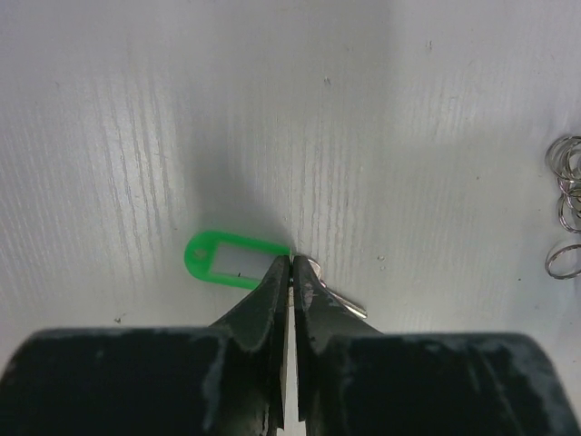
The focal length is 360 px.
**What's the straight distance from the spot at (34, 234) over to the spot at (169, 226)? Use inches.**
Approx. 1.9 inches.

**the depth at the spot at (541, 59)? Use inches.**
Approx. 5.9 inches.

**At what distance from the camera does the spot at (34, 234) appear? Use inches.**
Approx. 5.1 inches.

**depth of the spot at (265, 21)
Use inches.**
Approx. 4.8 inches.

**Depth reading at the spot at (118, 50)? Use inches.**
Approx. 4.6 inches.

